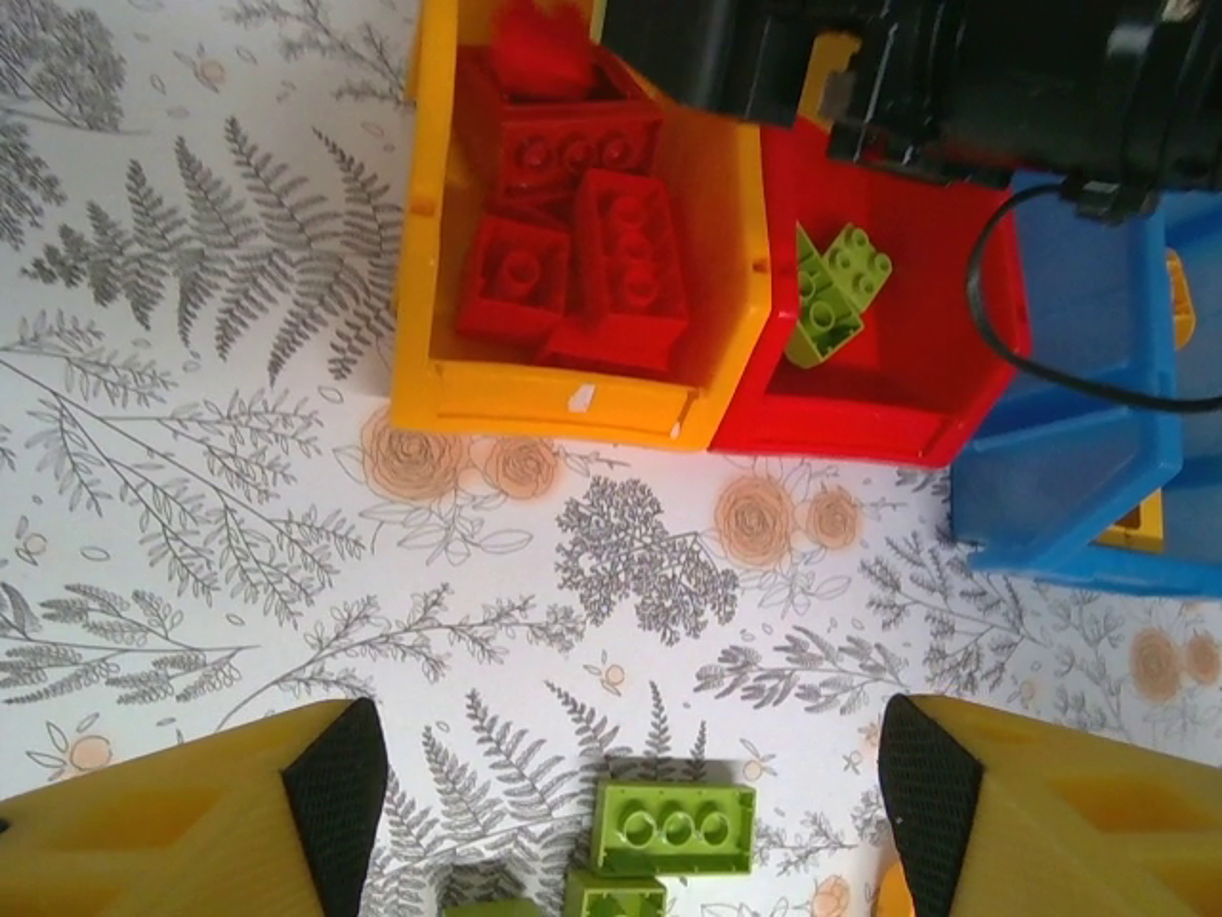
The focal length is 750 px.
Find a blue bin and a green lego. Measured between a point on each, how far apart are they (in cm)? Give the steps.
Blue bin: at (1058, 463), depth ~ 30.2 cm
Green lego: at (655, 830), depth ~ 27.6 cm
Gap in the image plane ~ 21.5 cm
Depth gap = 30.2 - 27.6 = 2.6 cm
Straight-line distance = sqrt(gap in the image plane**2 + depth gap**2) = sqrt(21.5**2 + 2.6**2) = 21.7 cm
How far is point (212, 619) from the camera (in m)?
0.246
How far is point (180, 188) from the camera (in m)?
0.265
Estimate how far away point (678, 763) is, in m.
0.297
